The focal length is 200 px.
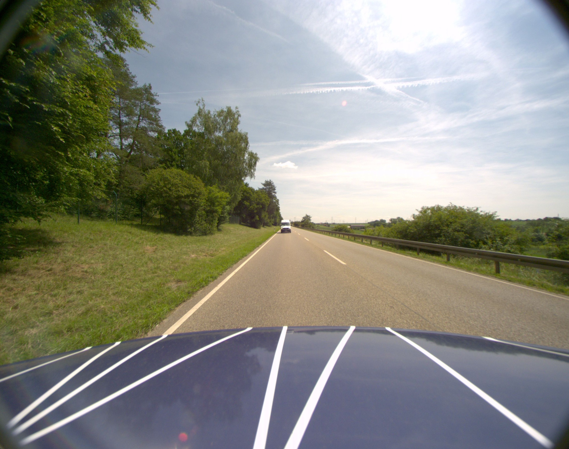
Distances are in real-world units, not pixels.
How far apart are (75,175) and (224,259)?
6124mm

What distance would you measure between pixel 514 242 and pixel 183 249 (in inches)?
777

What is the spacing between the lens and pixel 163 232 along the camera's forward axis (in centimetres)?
1666

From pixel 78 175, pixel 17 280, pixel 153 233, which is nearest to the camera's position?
pixel 17 280

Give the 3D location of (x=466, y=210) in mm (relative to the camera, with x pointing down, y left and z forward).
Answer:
(-1255, -13781, 15189)

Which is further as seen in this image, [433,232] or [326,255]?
[433,232]

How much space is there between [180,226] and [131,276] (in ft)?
38.0

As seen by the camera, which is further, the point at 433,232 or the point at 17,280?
the point at 433,232

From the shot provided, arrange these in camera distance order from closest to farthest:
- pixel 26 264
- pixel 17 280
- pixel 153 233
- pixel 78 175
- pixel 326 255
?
pixel 17 280 → pixel 26 264 → pixel 78 175 → pixel 326 255 → pixel 153 233

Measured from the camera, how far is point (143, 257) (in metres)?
9.36

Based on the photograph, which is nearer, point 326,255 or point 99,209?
point 326,255

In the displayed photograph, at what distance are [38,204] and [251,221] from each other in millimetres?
56926

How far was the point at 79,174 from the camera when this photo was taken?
6.97m

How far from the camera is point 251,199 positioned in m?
57.8

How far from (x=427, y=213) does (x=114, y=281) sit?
1615cm

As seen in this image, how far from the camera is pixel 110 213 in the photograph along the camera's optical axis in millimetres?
20048

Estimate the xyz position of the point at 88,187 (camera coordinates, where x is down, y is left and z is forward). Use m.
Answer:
(-1.66, 8.38, 8.48)

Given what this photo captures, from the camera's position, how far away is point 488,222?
11528 millimetres

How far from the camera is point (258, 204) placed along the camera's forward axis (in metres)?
59.4

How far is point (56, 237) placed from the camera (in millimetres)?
8860

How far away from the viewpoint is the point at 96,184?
8.43 meters

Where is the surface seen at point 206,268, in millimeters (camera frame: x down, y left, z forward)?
(1601, 3060, 7725)

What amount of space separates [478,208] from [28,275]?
65.8 feet
